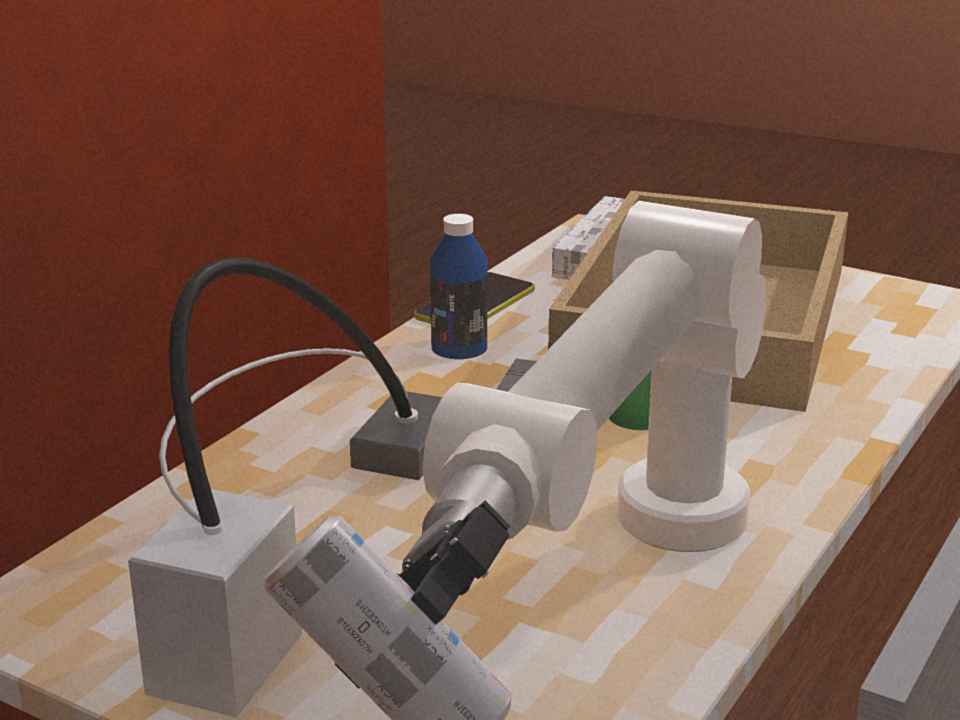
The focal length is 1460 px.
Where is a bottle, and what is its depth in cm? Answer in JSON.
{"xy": [459, 292], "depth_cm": 149.2}
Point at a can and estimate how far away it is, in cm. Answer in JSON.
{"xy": [381, 630], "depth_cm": 71.8}
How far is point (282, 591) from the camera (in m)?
0.72
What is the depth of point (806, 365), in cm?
139.6
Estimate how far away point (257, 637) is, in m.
1.02
